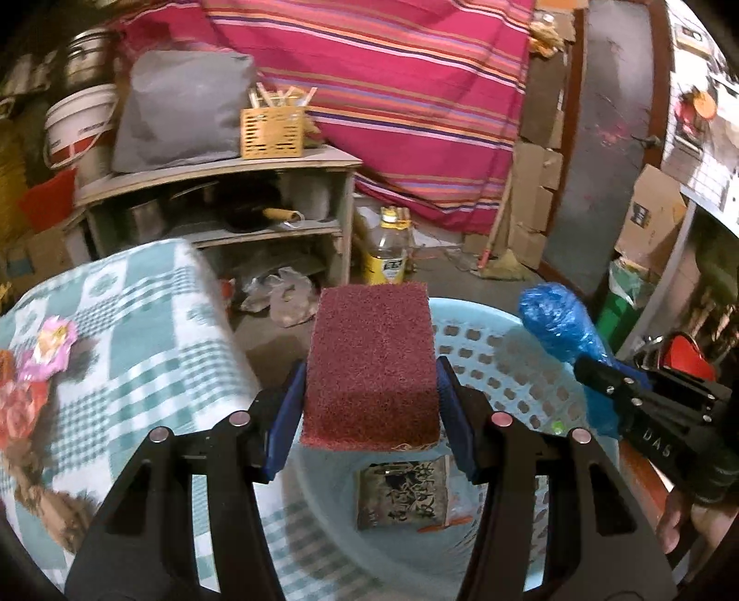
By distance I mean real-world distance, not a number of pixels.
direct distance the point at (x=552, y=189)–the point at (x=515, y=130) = 37.5 centimetres
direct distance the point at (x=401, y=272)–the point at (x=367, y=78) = 75.8 centimetres
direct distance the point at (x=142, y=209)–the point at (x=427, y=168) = 108.0 centimetres
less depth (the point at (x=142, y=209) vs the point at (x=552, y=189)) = the point at (x=142, y=209)
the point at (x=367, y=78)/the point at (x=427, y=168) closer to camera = the point at (x=367, y=78)
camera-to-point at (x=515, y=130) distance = 116.8 centimetres
